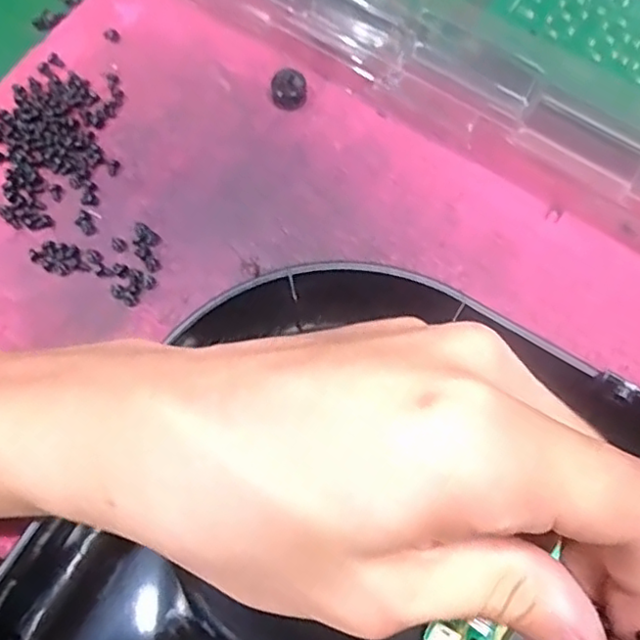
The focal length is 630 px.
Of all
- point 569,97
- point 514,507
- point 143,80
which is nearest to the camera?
point 514,507

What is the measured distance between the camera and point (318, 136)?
0.26 m

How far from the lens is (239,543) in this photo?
0.13 m

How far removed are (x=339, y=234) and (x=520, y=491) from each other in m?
0.16

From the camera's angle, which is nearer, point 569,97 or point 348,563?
point 348,563

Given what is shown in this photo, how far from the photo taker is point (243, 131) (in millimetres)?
263

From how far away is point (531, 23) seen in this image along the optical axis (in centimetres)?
24.9

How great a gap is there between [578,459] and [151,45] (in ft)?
0.80

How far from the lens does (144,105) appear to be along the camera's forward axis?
0.27 metres

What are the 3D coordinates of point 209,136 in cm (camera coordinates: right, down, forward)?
(-4.6, -7.6, 26.2)

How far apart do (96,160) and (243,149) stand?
0.06 meters

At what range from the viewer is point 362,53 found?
0.26m

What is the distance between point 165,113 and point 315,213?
77 mm

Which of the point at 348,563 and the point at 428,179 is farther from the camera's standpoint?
the point at 428,179

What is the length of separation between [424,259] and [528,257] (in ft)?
0.14

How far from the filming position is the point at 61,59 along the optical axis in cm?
26.9

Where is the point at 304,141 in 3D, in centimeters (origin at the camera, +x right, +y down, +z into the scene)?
(-0.6, -7.4, 26.2)

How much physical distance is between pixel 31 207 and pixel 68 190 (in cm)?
1.6

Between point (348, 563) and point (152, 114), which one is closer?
point (348, 563)

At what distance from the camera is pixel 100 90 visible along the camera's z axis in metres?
0.27

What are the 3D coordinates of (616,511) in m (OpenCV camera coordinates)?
(0.055, 0.035, 0.117)

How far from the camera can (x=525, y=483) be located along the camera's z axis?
0.359 ft

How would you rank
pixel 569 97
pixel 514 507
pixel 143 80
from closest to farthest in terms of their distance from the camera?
1. pixel 514 507
2. pixel 569 97
3. pixel 143 80
